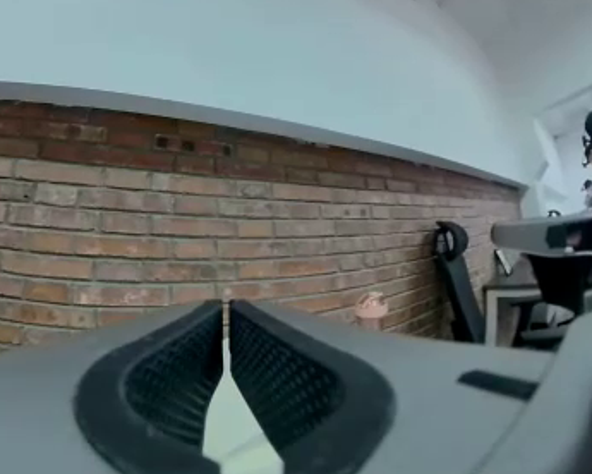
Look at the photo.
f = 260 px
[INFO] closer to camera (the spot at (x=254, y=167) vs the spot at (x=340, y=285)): the spot at (x=254, y=167)
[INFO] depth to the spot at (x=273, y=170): 79.4 centimeters
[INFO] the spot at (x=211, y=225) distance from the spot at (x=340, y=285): 48.2 centimeters
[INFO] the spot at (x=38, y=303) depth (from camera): 42.0 centimeters
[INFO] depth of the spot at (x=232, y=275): 70.0 centimeters
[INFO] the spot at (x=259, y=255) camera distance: 75.1 centimeters
